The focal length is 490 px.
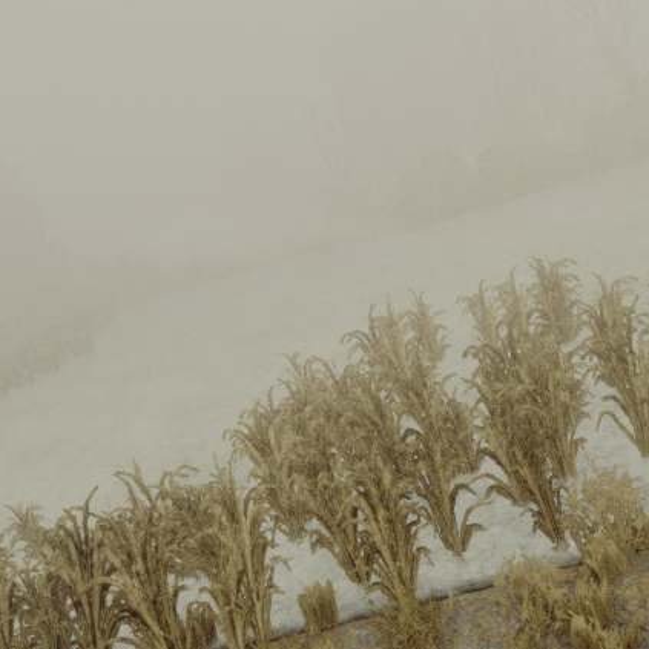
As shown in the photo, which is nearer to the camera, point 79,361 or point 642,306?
point 642,306

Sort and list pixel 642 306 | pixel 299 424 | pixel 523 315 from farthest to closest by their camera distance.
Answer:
1. pixel 642 306
2. pixel 523 315
3. pixel 299 424

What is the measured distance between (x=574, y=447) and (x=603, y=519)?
3.02 ft

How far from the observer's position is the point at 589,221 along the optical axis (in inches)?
652

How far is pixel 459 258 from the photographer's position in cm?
1840

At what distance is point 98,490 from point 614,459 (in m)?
10.2

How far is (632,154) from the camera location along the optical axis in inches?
874

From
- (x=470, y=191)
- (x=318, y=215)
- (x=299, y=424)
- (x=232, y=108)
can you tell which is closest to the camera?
(x=299, y=424)

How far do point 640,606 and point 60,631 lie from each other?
6.37 meters

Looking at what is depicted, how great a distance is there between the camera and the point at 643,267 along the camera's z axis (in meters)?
11.1

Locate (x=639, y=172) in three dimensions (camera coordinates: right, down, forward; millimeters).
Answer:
(14025, -6785, 20804)

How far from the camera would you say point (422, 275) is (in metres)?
18.1

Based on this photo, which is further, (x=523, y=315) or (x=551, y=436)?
(x=523, y=315)

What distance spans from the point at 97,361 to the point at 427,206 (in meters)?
19.9

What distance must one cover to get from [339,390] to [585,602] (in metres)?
4.45

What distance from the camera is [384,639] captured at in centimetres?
415

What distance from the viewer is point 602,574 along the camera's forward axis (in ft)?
13.4

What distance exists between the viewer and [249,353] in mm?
16915

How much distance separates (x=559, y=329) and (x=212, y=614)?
6.97 meters

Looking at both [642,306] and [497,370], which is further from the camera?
[642,306]
